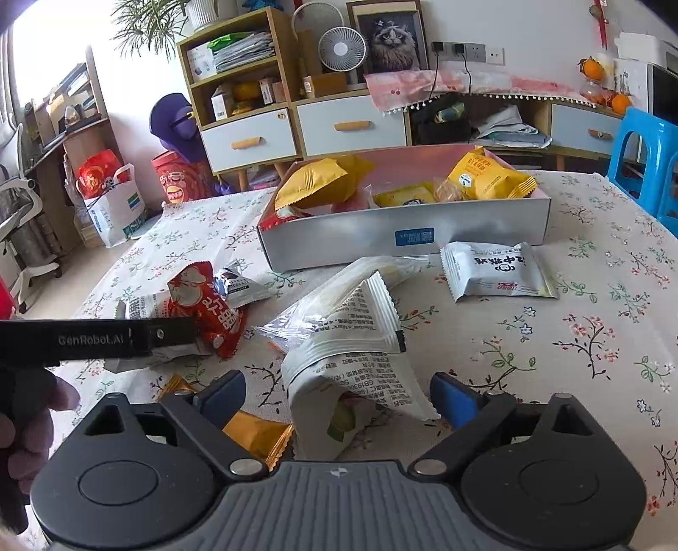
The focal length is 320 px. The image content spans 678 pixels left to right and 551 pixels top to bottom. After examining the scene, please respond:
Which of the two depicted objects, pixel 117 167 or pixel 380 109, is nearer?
pixel 380 109

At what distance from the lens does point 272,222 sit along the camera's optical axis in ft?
0.790

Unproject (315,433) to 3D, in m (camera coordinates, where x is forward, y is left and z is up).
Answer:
(0.121, 0.010, -0.055)

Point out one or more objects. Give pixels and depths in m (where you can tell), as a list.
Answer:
- blue stool (644,144)
- orange packet (254,432): 0.145 m

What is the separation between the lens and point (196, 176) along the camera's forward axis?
48.30 inches

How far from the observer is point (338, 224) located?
0.238 meters

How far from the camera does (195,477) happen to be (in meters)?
0.049

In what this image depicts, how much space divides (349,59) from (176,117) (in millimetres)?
728

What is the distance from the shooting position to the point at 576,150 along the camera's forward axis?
833 millimetres

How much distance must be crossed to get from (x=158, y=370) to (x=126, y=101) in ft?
5.765

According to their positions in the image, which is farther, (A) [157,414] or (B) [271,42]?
(B) [271,42]

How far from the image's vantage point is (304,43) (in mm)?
862

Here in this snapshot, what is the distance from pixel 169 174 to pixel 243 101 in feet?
1.517

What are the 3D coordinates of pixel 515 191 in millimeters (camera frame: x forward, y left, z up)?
(246, -161, 100)

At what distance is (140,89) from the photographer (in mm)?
1083

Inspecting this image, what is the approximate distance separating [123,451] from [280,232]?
21.3cm

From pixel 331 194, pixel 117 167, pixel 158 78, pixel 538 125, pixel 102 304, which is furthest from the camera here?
pixel 117 167

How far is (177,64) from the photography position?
3.229 feet
